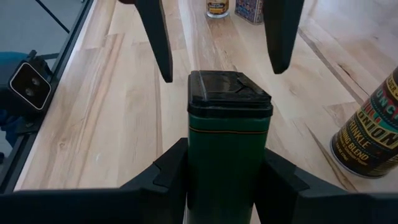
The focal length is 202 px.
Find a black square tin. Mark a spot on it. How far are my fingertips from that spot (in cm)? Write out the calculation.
Where the fingertips would meet: at (219, 147), depth ~ 10.9 cm
Black square tin: at (229, 134), depth ~ 7.2 cm
Ahead = object depth - fingertip depth = 7.2 - 10.9 = -3.7 cm
Right of the fingertips ~ 0.0 cm
Down from the fingertips ~ -1.1 cm
Straight-line distance = sqrt(ahead**2 + right**2 + down**2) = sqrt((-3.7)**2 + 0.0**2 + (-1.1)**2) = 3.9 cm
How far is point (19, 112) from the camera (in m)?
0.219
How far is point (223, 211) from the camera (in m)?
0.083
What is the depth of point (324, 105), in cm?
22.6
